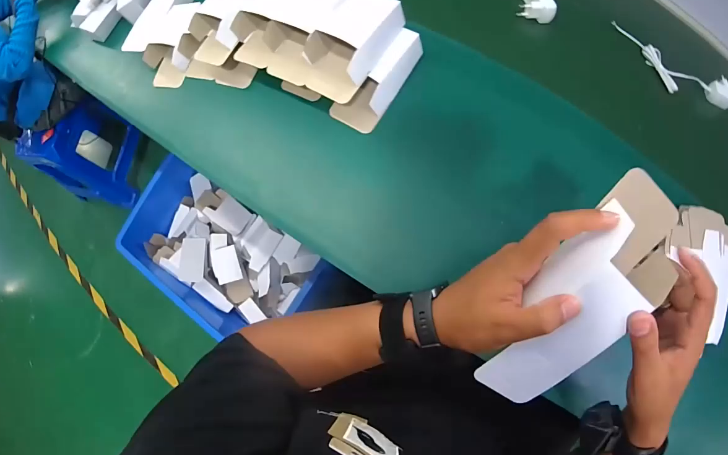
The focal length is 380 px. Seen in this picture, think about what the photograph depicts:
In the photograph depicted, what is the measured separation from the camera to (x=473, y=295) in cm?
27.0

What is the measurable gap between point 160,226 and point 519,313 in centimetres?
109.5

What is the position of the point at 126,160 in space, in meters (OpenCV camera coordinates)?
(-0.898, -0.253, 1.229)

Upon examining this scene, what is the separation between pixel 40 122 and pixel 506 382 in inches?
53.49

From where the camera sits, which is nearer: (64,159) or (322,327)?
(322,327)

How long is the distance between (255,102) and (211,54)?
4.01 inches

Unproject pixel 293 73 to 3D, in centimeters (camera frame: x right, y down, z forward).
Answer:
(-8.6, -19.0, 43.8)

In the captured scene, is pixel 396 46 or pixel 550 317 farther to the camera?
pixel 396 46

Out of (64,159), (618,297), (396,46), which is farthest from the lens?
(64,159)

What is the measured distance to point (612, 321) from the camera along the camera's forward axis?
0.726 feet

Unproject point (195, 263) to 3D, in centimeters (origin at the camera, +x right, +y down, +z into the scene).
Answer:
(-43.4, 9.3, 91.4)

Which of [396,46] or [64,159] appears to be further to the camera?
[64,159]

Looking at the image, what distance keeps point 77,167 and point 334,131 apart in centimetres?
116.6

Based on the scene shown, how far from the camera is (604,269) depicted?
8.22 inches

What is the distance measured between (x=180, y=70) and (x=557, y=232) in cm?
56.6

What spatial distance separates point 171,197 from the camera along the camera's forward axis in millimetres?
1040

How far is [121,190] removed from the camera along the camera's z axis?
1264 millimetres

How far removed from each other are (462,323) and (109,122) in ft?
4.952

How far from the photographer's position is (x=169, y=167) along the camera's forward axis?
95.8cm

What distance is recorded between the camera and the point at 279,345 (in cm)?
33.1

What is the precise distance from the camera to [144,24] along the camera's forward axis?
0.506 meters

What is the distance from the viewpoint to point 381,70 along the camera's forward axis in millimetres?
432

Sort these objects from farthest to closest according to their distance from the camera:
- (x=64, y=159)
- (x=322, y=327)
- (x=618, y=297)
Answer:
(x=64, y=159) → (x=322, y=327) → (x=618, y=297)
